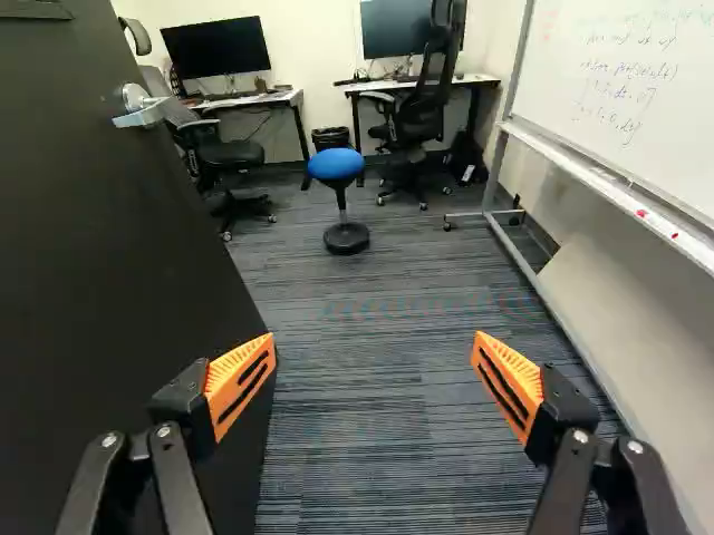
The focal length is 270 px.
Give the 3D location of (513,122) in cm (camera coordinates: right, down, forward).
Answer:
(78.5, -84.6, 140.4)

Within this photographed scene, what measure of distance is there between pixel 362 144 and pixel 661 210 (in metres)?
2.65

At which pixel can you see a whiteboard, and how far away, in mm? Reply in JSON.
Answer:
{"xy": [625, 84], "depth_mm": 761}

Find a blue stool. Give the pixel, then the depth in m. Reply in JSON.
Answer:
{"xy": [336, 167], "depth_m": 1.400}

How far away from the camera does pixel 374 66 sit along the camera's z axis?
2.35 metres

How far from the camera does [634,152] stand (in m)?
0.75

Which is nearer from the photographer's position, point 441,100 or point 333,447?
point 333,447

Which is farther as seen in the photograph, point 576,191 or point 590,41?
point 576,191

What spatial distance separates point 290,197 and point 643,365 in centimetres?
255.0

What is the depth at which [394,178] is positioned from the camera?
256.8 centimetres

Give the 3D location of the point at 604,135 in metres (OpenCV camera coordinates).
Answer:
(0.779, -0.476, 0.850)

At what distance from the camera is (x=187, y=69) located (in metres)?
2.23

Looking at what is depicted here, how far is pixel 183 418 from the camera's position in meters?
0.11

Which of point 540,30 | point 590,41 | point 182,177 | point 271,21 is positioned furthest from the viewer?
point 271,21

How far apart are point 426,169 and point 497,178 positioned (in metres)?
1.21

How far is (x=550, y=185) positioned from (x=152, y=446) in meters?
2.00

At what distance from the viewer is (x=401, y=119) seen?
1.82 m

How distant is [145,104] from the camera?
0.52 meters

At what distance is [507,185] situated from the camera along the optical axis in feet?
6.91

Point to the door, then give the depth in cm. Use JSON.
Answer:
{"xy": [105, 291], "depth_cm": 38.2}
